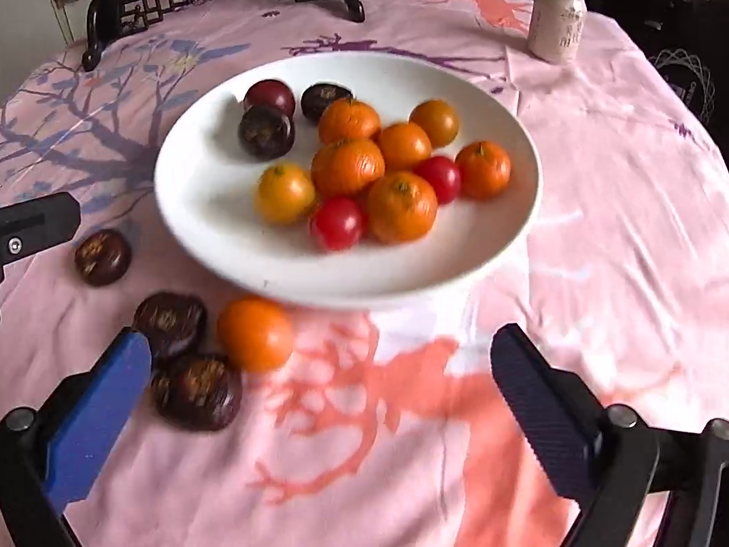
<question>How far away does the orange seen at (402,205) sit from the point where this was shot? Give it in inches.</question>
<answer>8.7 in</answer>
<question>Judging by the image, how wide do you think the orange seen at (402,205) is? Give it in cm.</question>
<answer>3.9 cm</answer>
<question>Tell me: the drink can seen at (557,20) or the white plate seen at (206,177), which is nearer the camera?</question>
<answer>The white plate</answer>
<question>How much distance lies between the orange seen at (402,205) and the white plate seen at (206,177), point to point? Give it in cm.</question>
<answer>14.2 cm</answer>
